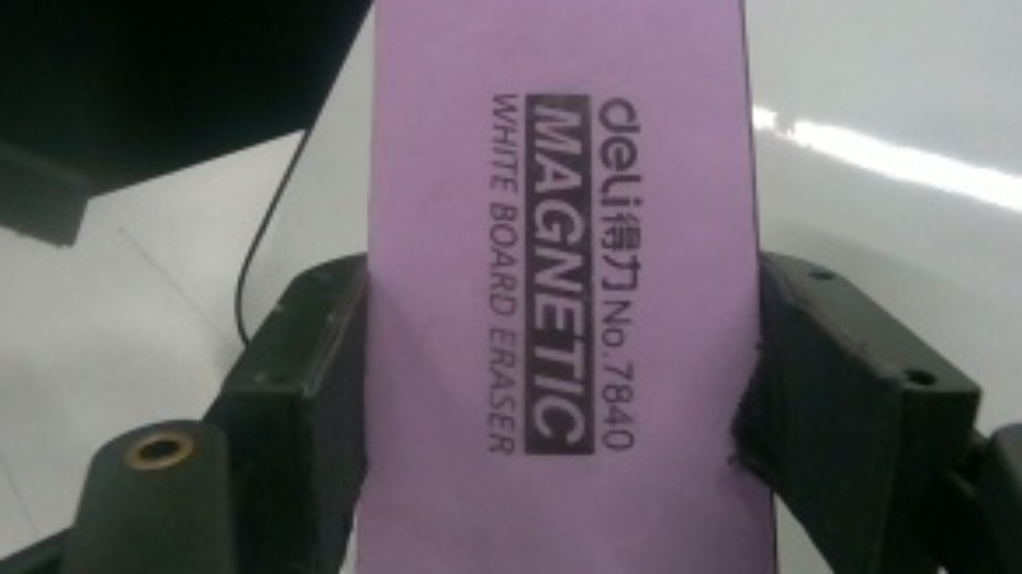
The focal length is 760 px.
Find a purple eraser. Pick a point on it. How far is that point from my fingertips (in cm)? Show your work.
Where the fingertips would meet: at (552, 313), depth ≈ 11.2 cm
Purple eraser: at (568, 565), depth ≈ 8.7 cm
Forward = object depth - fingertip depth = 8.7 - 11.2 = -2.5 cm
Right of the fingertips ≈ 0.0 cm
Down from the fingertips ≈ 2.7 cm
Distance = sqrt(forward^2 + right^2 + down^2) = sqrt((-2.5)^2 + 0.0^2 + 2.7^2) = 3.7 cm
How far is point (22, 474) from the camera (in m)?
0.275
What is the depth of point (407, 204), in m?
0.091
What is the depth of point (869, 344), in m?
0.071
